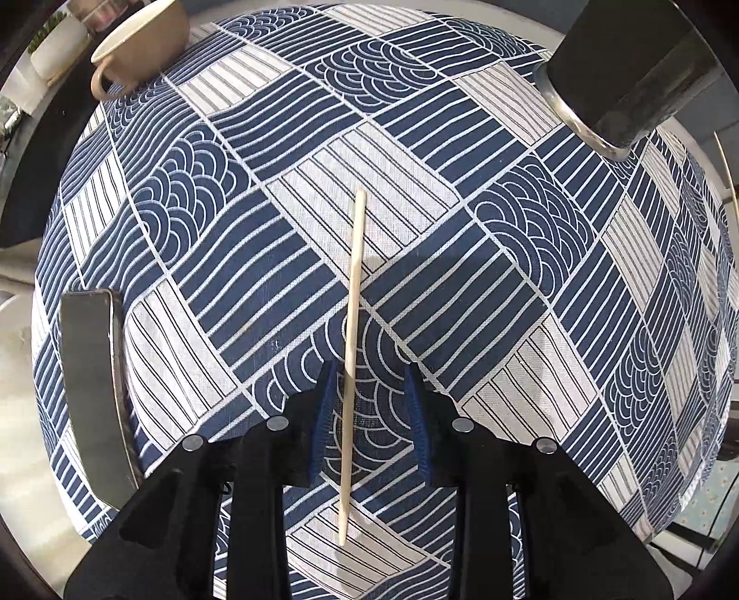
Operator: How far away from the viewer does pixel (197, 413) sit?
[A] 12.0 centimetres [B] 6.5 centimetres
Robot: [A] 12.0 centimetres
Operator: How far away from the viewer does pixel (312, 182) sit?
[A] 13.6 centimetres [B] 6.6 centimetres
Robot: [A] 13.6 centimetres
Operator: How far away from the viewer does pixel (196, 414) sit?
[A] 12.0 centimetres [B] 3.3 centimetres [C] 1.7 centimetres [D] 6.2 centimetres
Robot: [A] 12.0 centimetres
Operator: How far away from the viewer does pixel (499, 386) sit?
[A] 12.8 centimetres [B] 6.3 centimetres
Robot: [A] 12.8 centimetres
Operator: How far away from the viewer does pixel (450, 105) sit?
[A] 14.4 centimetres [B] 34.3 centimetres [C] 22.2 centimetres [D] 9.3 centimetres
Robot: [A] 14.4 centimetres
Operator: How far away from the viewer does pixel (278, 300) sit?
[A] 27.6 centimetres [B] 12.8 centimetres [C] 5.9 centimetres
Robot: [B] 12.8 centimetres
